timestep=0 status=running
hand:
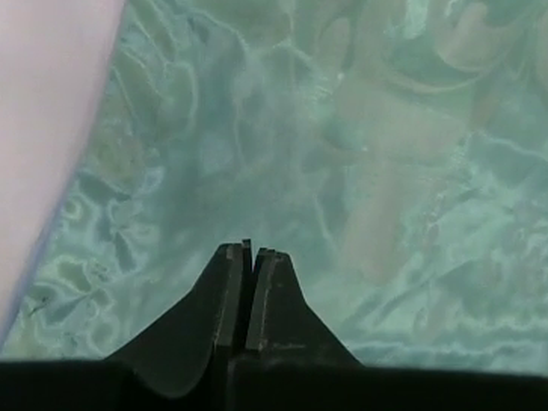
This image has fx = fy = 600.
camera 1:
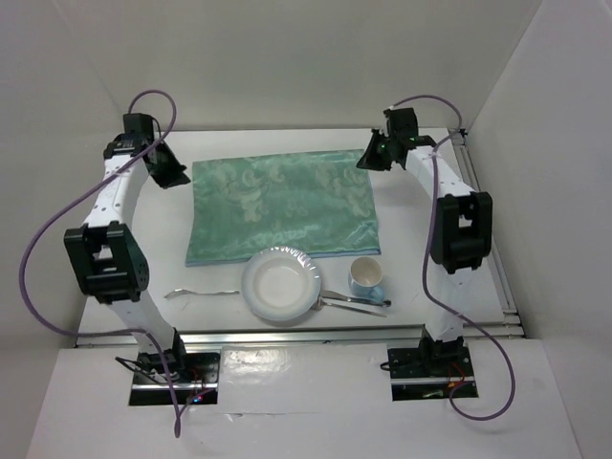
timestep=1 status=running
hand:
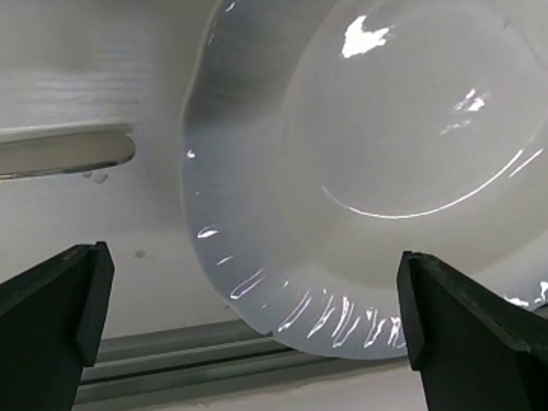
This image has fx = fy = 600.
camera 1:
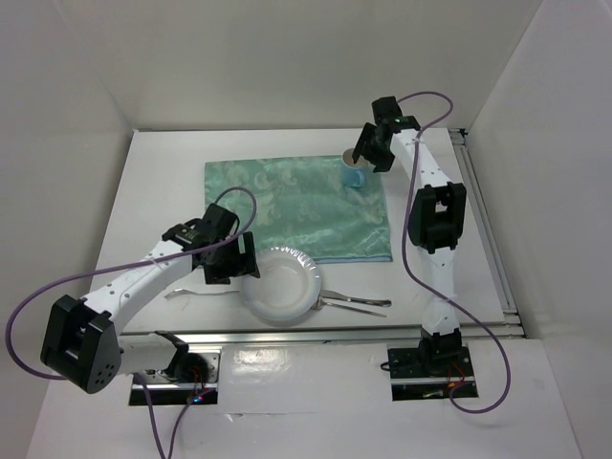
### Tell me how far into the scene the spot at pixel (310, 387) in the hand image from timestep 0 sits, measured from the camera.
roughly 3.4 cm

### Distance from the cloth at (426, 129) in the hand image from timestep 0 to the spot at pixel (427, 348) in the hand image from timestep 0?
roughly 15.5 cm

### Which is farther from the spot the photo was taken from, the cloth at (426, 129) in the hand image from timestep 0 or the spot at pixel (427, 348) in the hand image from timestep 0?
the spot at pixel (427, 348) in the hand image from timestep 0

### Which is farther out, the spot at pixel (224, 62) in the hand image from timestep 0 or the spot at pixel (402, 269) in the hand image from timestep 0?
the spot at pixel (402, 269) in the hand image from timestep 0

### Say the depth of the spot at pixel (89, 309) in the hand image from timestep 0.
roughly 30.4 cm

